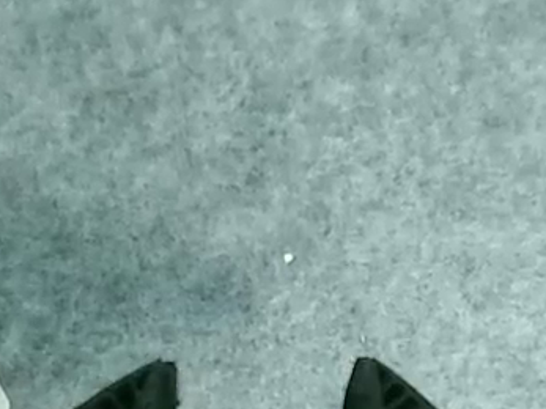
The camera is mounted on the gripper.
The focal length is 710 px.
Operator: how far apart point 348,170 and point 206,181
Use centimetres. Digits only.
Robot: 2.9
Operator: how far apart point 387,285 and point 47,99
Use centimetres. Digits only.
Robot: 7.8
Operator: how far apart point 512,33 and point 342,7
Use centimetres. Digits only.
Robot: 3.4
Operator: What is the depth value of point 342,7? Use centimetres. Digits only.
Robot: 14.1
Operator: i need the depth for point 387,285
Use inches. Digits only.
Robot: 5.8
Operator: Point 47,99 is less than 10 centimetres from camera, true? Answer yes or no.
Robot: no
